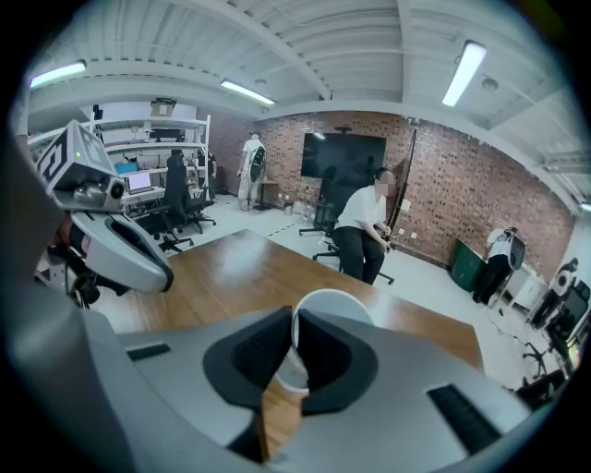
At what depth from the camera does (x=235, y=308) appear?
0.280 m

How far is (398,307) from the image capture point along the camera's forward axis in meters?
0.312

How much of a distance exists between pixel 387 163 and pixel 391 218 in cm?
99.3

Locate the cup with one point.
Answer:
(333, 312)

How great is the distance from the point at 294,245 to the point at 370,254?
113.5 centimetres

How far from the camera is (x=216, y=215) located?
2808mm

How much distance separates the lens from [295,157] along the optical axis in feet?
9.922

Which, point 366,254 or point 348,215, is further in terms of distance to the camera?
point 348,215

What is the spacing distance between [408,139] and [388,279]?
2304mm

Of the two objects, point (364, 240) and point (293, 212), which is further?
point (293, 212)

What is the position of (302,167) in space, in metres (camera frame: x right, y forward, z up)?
(0.149, 2.141, 1.068)

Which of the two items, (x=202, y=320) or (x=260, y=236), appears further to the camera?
(x=260, y=236)

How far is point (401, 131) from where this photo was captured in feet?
5.637

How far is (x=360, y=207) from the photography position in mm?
1249

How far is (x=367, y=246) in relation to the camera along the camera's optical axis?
1210mm

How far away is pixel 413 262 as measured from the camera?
1924mm

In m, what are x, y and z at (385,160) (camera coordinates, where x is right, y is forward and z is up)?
(1.628, 2.036, 1.291)

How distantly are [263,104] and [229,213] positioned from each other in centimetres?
304.6
